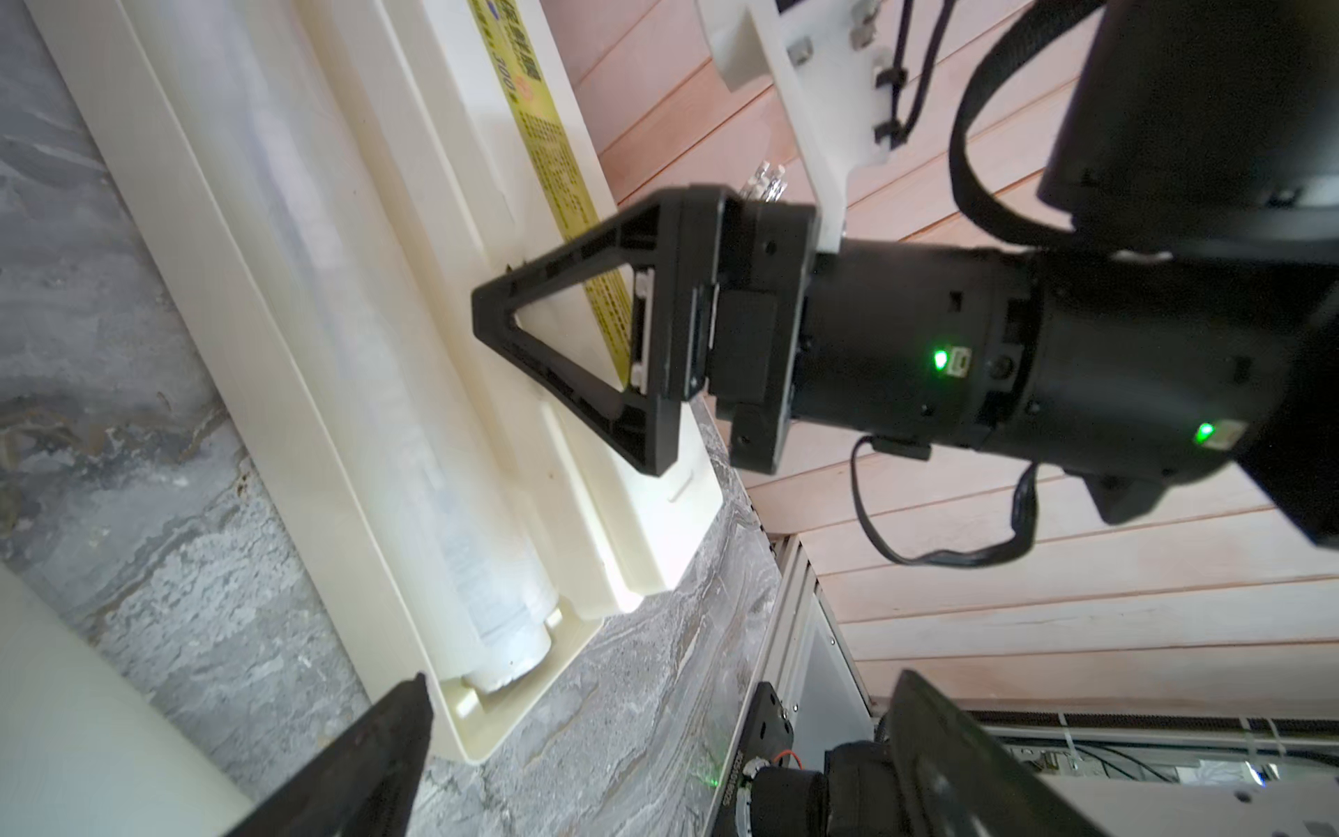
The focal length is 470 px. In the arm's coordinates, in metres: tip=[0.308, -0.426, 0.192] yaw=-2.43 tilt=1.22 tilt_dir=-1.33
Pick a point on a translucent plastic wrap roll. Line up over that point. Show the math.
Translucent plastic wrap roll: at (230, 54)
Spot straight below the gripper: (323, 705)
Error right in the image ≈ -0.111 m
Error up in the image ≈ 0.162 m
Image right, in the arm's axes = (cos(yaw), sin(yaw)) = (cos(-2.43), sin(-2.43)) = (-0.757, -0.653)
Image up, in the arm's axes = (-sin(yaw), cos(yaw)) = (0.653, -0.757)
Move = error right * image right + error up * image up = -0.111 * (-0.757, -0.653) + 0.162 * (0.653, -0.757) = (0.190, -0.050) m
New position = tip + move = (0.308, -0.426) + (0.190, -0.050) = (0.498, -0.476) m
Distance to move = sqrt(0.190^2 + (-0.050)^2) = 0.196 m
Already lined up (within 0.02 m)? 0.196 >= 0.02, so no
